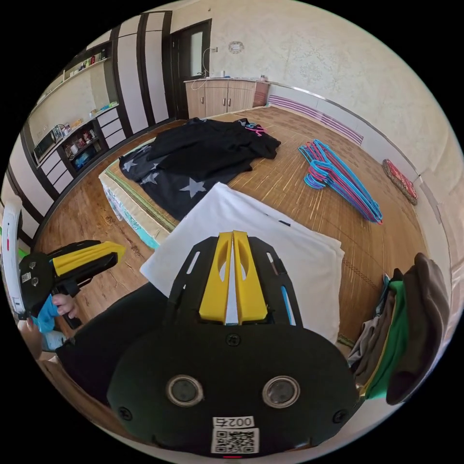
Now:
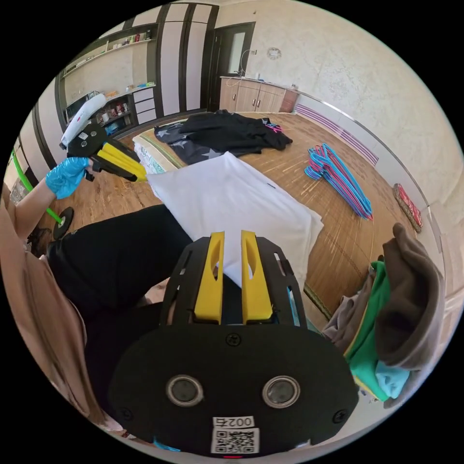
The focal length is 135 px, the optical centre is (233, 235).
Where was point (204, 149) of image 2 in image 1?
[182, 180]
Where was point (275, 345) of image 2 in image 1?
on the gripper
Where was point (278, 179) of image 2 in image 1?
[281, 203]
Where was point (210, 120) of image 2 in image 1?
[182, 134]
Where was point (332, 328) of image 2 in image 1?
[355, 355]
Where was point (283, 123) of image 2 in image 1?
[262, 120]
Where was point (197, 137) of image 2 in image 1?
[170, 163]
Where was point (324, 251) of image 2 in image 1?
[345, 284]
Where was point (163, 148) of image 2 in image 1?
[132, 189]
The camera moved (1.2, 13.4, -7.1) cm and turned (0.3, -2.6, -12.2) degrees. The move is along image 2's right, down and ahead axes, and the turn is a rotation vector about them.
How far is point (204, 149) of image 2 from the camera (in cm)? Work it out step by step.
Same point in image 1: (182, 180)
Lens distortion: too large to triangulate
Depth by eye ≈ 44.0 cm
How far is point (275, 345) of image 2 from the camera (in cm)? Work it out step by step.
Same point in image 1: it moves with the camera, so can't triangulate
Depth by eye ≈ 4.2 cm
